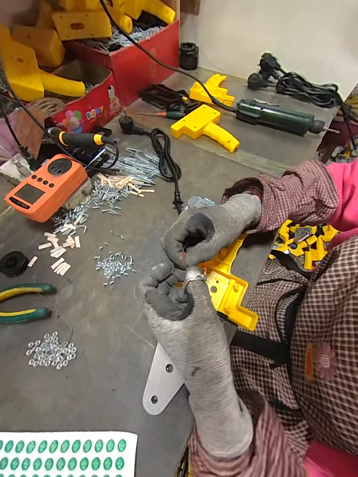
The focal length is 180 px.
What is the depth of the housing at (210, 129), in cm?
45.9
